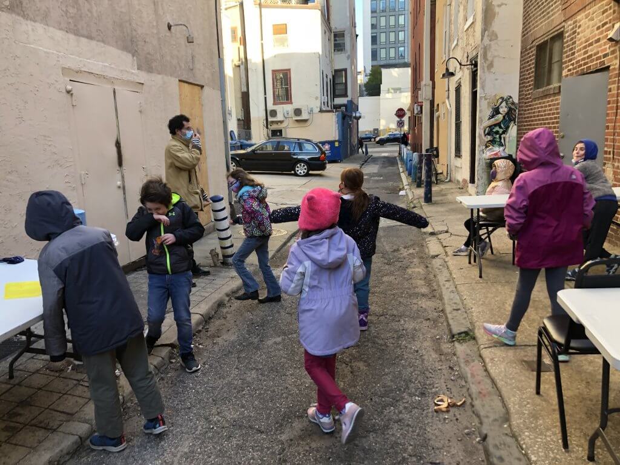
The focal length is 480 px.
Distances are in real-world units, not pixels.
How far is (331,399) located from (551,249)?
2.00 m

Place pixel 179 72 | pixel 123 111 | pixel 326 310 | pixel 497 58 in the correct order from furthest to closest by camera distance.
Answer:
pixel 497 58
pixel 179 72
pixel 123 111
pixel 326 310

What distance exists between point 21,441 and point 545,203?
3.94m

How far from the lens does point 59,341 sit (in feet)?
9.07

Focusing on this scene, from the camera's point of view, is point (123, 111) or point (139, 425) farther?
point (123, 111)

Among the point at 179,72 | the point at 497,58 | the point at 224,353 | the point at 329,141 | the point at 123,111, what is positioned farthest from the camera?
the point at 329,141

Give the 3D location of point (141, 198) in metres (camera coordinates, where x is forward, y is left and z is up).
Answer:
(3.64, 1.28, 0.26)

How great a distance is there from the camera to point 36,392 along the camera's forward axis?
3617mm

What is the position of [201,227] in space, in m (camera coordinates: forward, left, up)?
(3.94, 0.90, 0.04)

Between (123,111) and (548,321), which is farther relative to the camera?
(123,111)

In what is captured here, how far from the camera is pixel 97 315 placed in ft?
9.14

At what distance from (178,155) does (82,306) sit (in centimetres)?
336

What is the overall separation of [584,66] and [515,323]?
5004 mm

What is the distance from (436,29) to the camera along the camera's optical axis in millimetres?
19531

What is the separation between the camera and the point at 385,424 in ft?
10.5

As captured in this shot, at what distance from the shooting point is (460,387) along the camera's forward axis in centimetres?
362

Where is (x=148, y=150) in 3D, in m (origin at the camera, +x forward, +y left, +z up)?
(7.09, 2.41, 1.22)

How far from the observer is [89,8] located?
578 cm

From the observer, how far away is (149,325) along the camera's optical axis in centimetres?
402

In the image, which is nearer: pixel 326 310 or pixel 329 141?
pixel 326 310

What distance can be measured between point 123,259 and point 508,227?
195 inches

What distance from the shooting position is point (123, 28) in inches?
254

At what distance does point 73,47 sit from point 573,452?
19.9 ft
